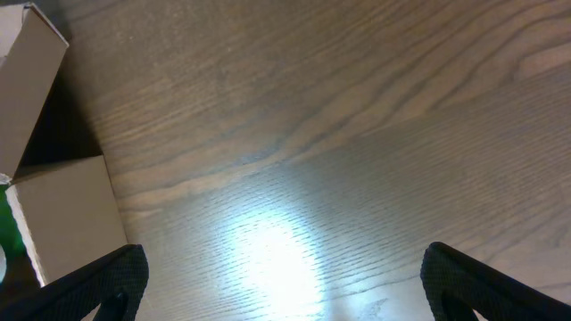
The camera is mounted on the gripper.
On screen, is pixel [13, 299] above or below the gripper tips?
Pixel [13, 299] appears below the gripper tips in the photo.
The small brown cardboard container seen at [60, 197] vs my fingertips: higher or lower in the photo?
In the photo, the small brown cardboard container seen at [60, 197] appears higher than the fingertips.
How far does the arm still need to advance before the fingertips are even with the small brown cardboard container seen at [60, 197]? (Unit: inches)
Estimated 4.9in.
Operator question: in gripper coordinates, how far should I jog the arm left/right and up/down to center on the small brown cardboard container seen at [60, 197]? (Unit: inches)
It's 7.1in left and 2.1in down in the gripper's frame.
